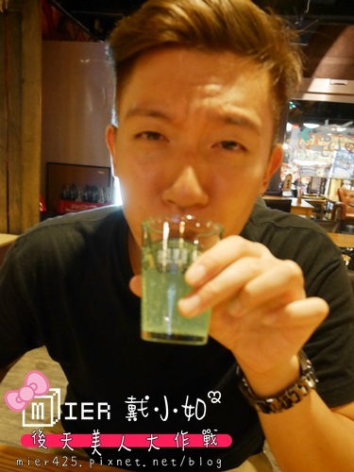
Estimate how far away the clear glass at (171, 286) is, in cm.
31.3
